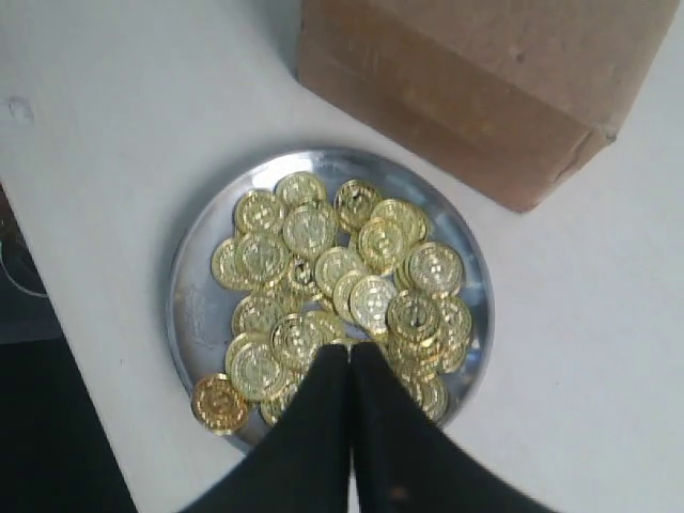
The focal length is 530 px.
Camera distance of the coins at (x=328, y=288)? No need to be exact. Approximately 13 inches.
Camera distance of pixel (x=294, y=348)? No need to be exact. Approximately 13 inches.
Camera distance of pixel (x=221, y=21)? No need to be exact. Approximately 16 inches.
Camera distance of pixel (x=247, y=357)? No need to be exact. Approximately 12 inches.
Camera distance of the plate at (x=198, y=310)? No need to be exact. Approximately 13 inches.
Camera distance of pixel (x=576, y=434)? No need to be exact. Approximately 13 inches.
